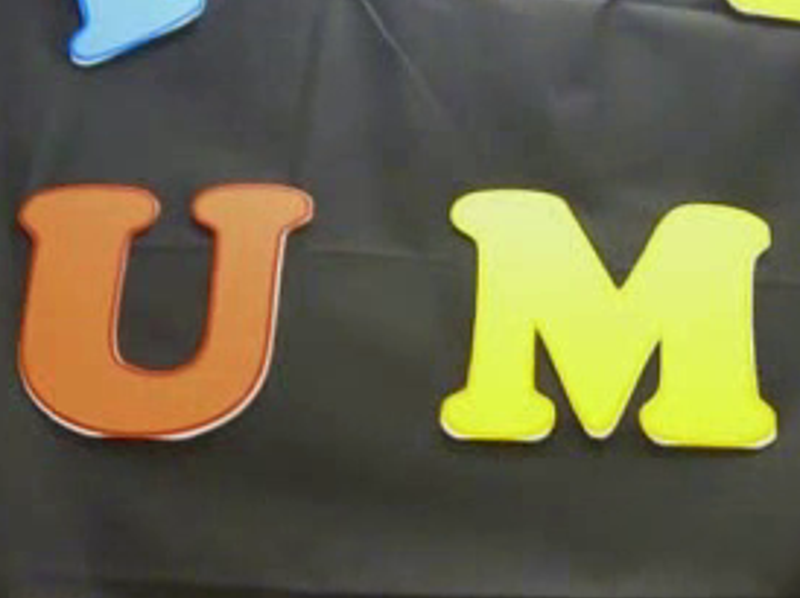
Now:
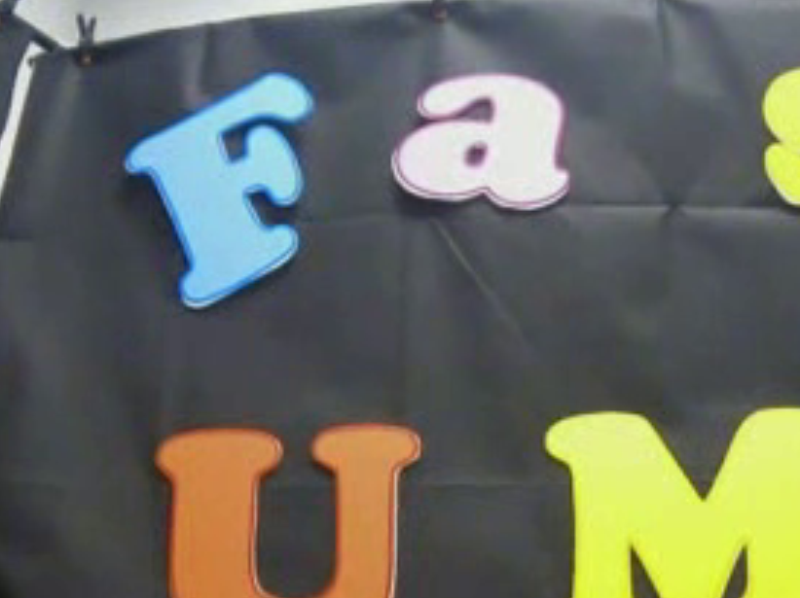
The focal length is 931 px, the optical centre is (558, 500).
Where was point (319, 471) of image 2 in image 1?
[199, 230]
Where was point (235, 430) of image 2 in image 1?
[110, 186]
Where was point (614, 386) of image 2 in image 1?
[532, 165]
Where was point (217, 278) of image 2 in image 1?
[112, 36]
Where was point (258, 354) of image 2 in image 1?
[146, 110]
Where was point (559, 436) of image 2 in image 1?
[466, 209]
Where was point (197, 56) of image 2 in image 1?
out of view
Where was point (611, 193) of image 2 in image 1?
out of view
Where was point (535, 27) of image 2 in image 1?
out of view
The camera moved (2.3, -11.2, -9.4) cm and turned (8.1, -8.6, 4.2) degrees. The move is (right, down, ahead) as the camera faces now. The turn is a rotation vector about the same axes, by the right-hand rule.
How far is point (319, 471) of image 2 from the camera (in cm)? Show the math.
In image 1: (199, 230)
Lens distortion: too large to triangulate
Depth ≈ 100.1 cm
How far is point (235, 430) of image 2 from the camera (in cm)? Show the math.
In image 1: (110, 186)
Lens distortion: too large to triangulate
Depth ≈ 100.7 cm
